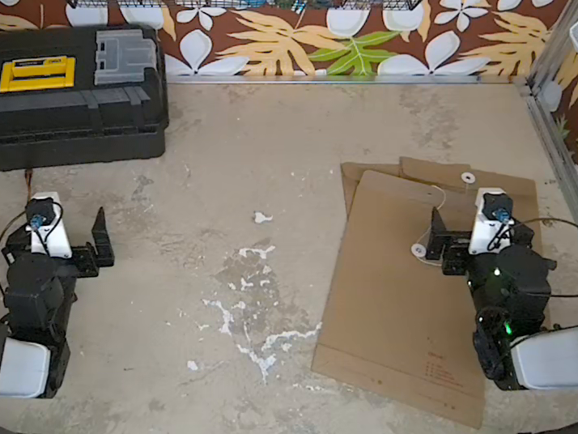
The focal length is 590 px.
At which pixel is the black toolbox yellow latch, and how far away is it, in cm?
(36, 96), 97.7 cm
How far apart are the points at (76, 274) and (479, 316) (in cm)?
53.7
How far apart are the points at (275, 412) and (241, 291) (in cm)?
18.5
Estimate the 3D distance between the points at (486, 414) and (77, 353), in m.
0.590
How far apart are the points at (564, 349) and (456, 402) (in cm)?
29.1
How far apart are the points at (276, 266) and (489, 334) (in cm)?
34.3
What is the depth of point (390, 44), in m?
1.202
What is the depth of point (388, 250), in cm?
98.0
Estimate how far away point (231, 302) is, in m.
0.928
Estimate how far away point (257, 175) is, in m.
1.082
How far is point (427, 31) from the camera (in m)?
1.185
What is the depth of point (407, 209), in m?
1.025
